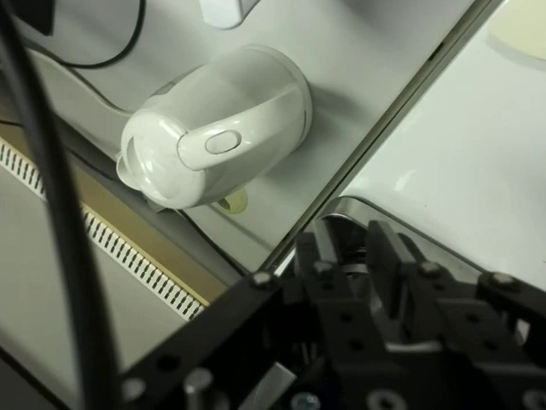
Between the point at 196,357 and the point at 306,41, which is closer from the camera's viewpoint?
the point at 196,357

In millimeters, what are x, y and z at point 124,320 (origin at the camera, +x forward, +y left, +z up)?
(621, 220, -171)

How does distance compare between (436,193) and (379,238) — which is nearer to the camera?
(379,238)

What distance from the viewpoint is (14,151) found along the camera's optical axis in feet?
2.176

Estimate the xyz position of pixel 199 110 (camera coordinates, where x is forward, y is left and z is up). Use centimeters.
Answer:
(42.7, 7.5, 9.6)

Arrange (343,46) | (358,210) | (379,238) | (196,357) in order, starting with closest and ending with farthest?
(196,357), (379,238), (358,210), (343,46)

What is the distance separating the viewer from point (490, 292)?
4.67 inches

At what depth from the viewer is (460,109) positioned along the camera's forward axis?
16.61 inches

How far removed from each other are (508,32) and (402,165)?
16.0cm

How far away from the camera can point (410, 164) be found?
18.27 inches

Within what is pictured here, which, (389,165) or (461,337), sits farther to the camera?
(389,165)

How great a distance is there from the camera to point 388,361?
0.083m

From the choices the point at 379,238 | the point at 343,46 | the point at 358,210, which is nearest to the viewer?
the point at 379,238

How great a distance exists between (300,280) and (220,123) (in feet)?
1.008

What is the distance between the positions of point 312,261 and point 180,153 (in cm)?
30.4

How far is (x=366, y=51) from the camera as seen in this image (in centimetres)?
56.0

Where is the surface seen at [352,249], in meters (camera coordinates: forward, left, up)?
(0.416, -0.080, -0.045)

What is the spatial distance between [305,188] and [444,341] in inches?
23.28

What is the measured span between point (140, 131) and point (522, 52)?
371mm

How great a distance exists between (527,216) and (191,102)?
0.371 meters

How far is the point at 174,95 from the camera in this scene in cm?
43.5

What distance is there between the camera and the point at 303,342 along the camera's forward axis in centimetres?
12.4

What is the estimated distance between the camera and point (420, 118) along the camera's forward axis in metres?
0.444
